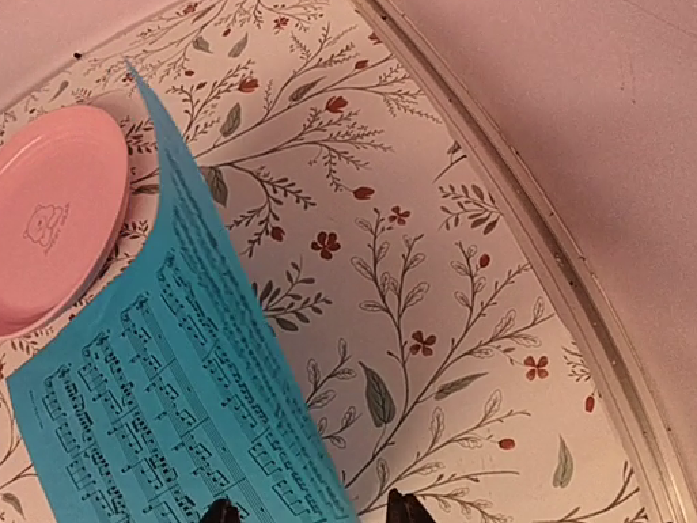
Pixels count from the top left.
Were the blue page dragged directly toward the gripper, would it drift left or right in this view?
Right.

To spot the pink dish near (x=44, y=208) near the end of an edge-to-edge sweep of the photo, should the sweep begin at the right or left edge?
Right.

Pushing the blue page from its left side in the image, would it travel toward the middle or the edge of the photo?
The middle.

